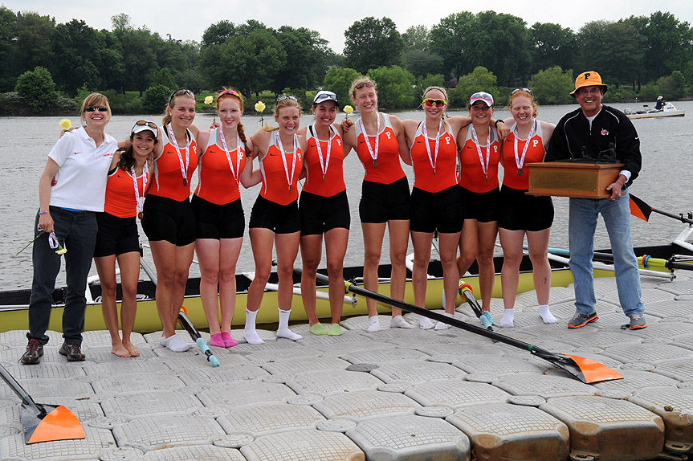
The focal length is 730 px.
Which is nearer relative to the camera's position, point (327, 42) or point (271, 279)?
point (271, 279)

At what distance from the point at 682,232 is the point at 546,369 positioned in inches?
219

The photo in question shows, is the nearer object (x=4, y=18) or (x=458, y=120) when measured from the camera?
(x=458, y=120)

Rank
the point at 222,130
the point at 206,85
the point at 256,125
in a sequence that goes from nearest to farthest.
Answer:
the point at 222,130, the point at 256,125, the point at 206,85

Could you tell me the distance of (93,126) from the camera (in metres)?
4.91

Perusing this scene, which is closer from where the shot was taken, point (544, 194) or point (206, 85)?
point (544, 194)

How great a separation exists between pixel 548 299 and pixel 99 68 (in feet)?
244

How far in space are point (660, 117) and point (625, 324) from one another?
71.8 m

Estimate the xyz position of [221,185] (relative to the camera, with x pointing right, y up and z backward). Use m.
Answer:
(-0.93, 0.33, -5.41)

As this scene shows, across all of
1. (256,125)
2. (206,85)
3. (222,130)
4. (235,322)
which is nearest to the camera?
(222,130)

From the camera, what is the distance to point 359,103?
19.1 feet

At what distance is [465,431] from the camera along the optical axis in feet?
12.8

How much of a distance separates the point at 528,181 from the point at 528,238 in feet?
1.82

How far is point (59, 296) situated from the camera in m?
6.80

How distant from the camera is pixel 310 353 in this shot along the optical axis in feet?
18.1

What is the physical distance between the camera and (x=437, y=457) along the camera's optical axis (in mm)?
3751

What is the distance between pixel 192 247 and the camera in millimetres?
5376

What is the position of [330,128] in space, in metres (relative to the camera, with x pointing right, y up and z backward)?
(-0.13, 0.80, -5.76)

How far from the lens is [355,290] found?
19.4 feet

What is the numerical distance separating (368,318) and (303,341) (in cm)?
102

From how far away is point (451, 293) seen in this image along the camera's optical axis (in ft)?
20.8

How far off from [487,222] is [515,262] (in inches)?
16.4

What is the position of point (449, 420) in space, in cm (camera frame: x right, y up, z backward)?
(56, -104, -402)
